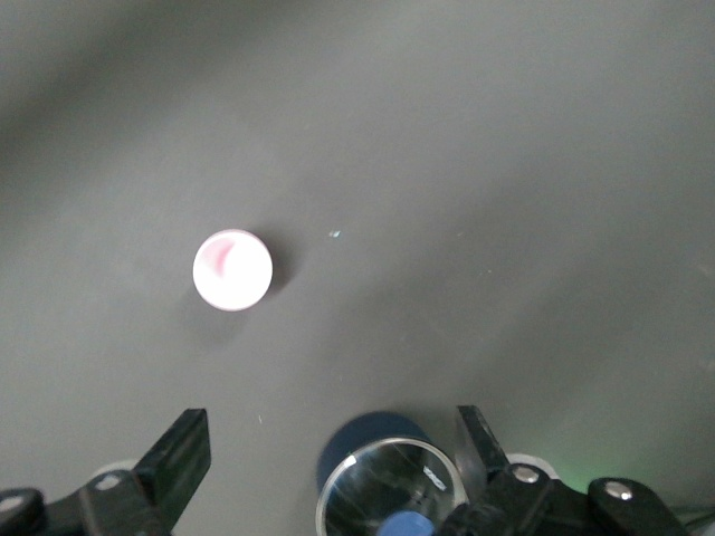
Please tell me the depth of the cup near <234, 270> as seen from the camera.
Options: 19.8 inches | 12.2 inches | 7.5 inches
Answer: 19.8 inches
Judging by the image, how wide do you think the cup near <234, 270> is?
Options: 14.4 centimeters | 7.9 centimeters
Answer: 7.9 centimeters
